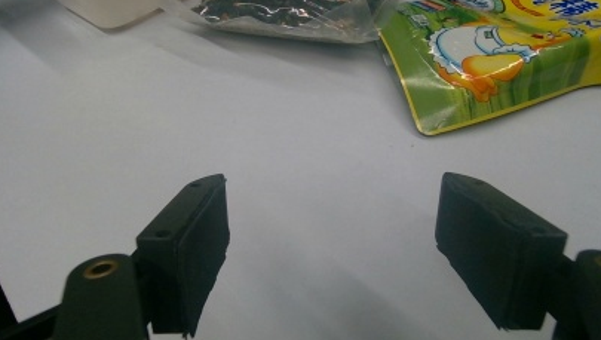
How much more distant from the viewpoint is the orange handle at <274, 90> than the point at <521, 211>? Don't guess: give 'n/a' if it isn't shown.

n/a

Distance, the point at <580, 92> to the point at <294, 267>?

19.3cm.

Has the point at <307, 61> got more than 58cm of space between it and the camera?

No.

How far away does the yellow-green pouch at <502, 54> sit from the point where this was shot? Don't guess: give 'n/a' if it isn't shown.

17.5cm.

